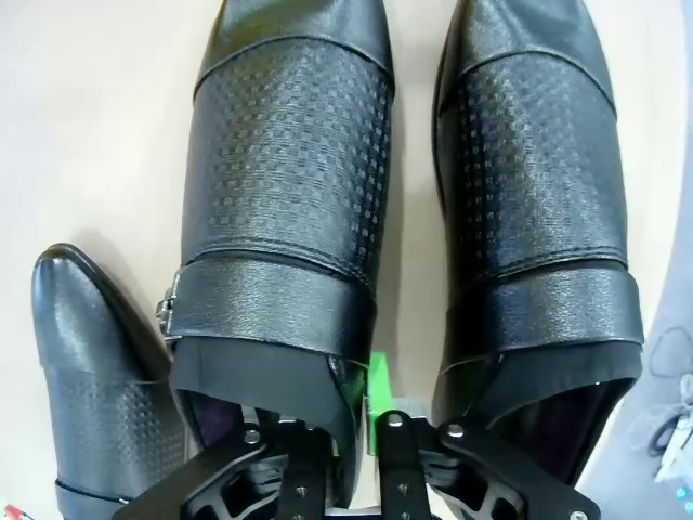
> camera to pixel [152, 231] distance pls
[cm] Tell me briefly.
19.0 cm or so.
> I need to know: is pixel [368, 403] over 30 cm from the camera?
No.
> Check whether pixel [211, 40] lies at a greater depth than pixel [384, 455].
Yes.
> How much distance separates the camera from pixel [390, 464]? [cm] Tell me briefly.
That's 8.6 cm.
> In the actual world, pixel [384, 455] is how far from pixel [368, 403]? [cm] Tell me briefly.
Just about 3.3 cm.
> What depth would a depth sensor at the camera report for pixel [222, 95]? [cm] Tell me briefly.
Depth: 12.5 cm.
> 23 cm: is pixel [308, 428] farther than that from the camera?
No.
